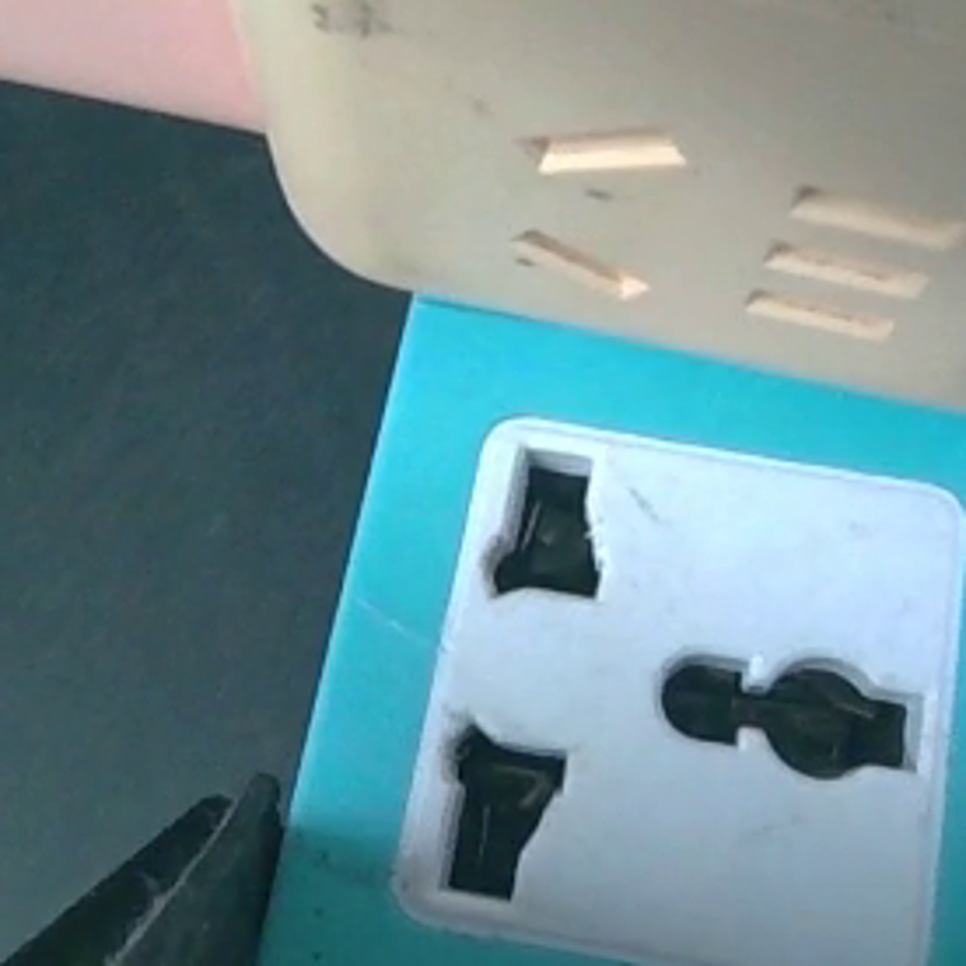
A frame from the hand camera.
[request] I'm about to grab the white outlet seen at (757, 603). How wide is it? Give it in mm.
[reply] 33
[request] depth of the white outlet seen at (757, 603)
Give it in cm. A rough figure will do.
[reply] 9
